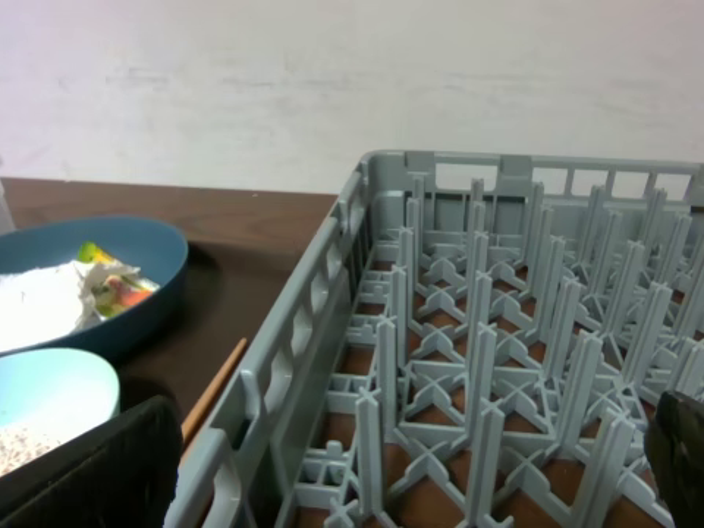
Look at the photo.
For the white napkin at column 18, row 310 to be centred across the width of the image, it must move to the right.
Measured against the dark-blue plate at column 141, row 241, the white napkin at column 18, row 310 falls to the left in the image.
